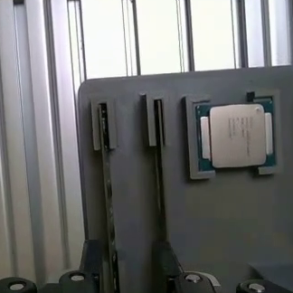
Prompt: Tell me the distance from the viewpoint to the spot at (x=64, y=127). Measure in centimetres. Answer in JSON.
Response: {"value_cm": 25.8}

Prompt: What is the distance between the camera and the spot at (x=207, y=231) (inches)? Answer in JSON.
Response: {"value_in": 10.4}

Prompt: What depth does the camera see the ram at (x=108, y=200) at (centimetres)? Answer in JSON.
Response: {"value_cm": 24.3}

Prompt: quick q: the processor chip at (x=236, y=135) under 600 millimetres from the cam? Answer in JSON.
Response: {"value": true}

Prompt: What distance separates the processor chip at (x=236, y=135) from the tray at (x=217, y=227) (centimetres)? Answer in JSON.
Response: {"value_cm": 6.9}

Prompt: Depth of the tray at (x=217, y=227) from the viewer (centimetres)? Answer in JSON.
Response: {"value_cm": 26.6}

